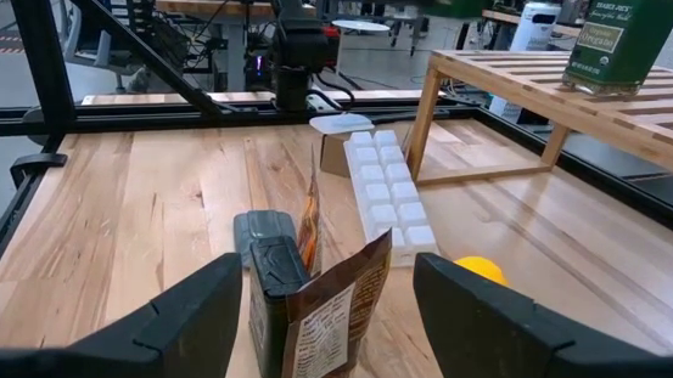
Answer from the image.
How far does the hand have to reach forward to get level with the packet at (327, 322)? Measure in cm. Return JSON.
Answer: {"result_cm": 7.0}
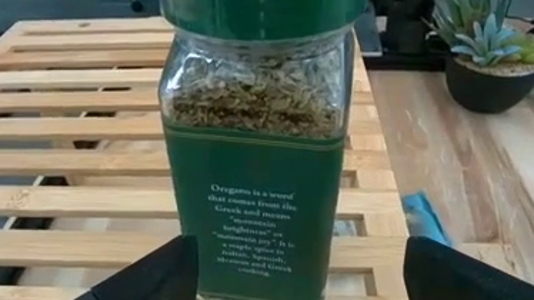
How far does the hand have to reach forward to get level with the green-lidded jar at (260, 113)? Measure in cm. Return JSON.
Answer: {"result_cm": 0.6}
